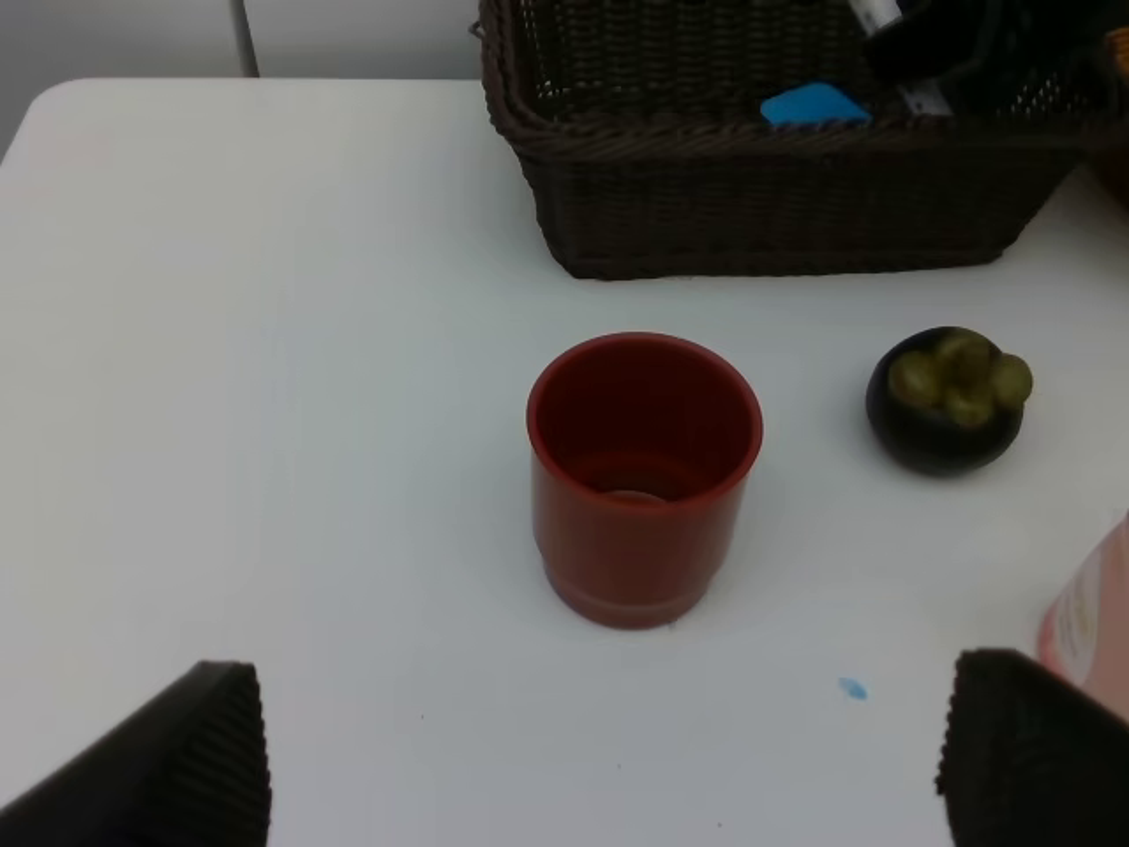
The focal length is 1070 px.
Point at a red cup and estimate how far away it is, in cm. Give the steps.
Position in the image: (644, 424)
Edges: (644, 334), (644, 627)
Apparent size = 627 - 334 = 293 px
True size ~ 11.0 cm
Distance = focal length * true size / apparent size = 1070 * 11.0 / 293 = 40.2 cm
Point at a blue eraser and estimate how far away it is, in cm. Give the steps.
Position in the image: (817, 101)
Edges: (762, 105), (852, 101)
Apparent size = sqrt((852 - 762)**2 + (105 - 101)**2) = 90 px
True size ~ 4.7 cm
Distance = focal length * true size / apparent size = 1070 * 4.7 / 90 = 55.9 cm
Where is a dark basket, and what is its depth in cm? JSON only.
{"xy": [625, 101], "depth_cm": 61.6}
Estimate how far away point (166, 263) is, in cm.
52.9
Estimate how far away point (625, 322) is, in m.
0.52
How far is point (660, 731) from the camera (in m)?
0.39
